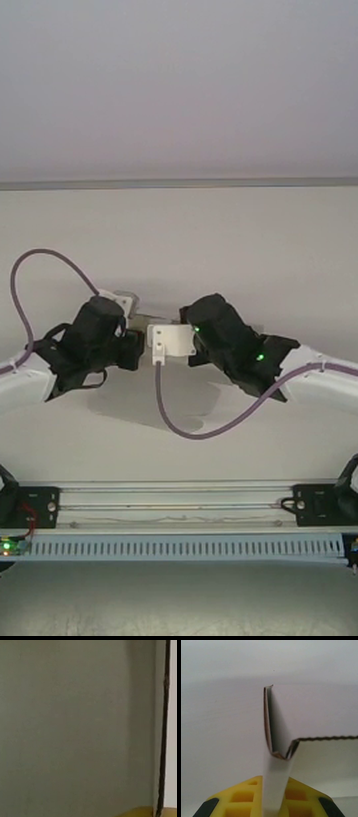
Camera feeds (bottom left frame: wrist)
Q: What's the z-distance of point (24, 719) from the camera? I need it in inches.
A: Approximately 5.0 inches.
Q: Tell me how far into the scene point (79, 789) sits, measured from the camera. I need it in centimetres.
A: Point (79, 789) sits about 12.3 centimetres away.
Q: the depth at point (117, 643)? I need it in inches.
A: 5.0 inches or so.
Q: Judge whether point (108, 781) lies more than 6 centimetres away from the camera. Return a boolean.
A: True
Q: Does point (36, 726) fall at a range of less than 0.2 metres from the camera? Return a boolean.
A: True
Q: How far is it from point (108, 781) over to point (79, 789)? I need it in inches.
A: That's roughly 0.4 inches.
